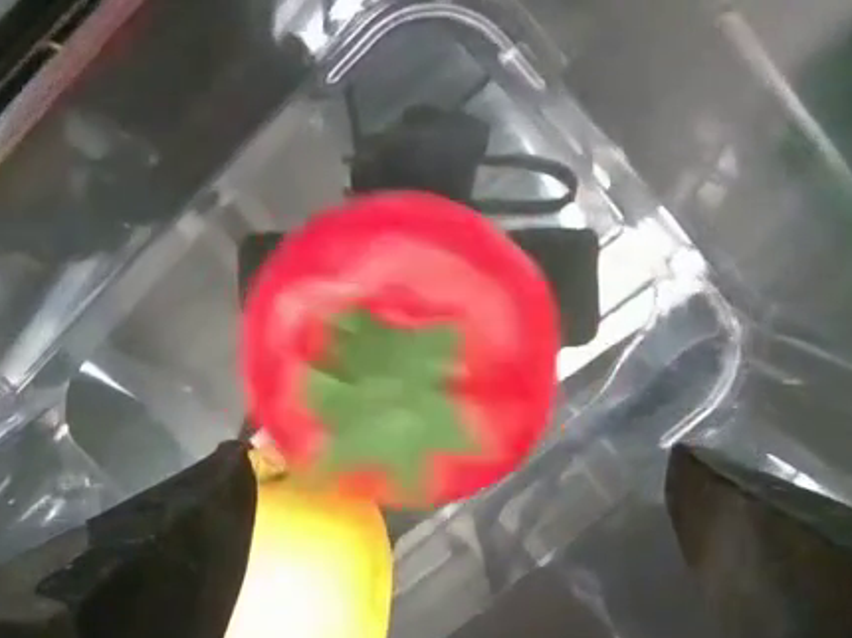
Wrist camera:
Q1. does the gripper need to shift left to line up with the small red tomato seen at (401,369)
A1. Yes

Q2. How much should the hand move in the plane at right angles to the fingers to point right at the yellow lemon seen at (308,603), in m? Reply in plain English.
A2. The planar move that aligns the end effector with the yellow lemon seen at (308,603) is 0.033 m to the left and 0.046 m down.

Q3. If the hand keeps moving straight where it points, how far until the fingertips are level with the yellow lemon seen at (308,603), in m? Reply in plain English.
A3. Measured along the approach axis, the fingertips are short of the yellow lemon seen at (308,603) by 0.021 m.

Q4. Gripper vs the small red tomato seen at (401,369) in the camera picture: move up or move down to point straight at it? Reply in plain English.
A4. Per the wrist feed, pointing the jaws at the small red tomato seen at (401,369) needs a move up.

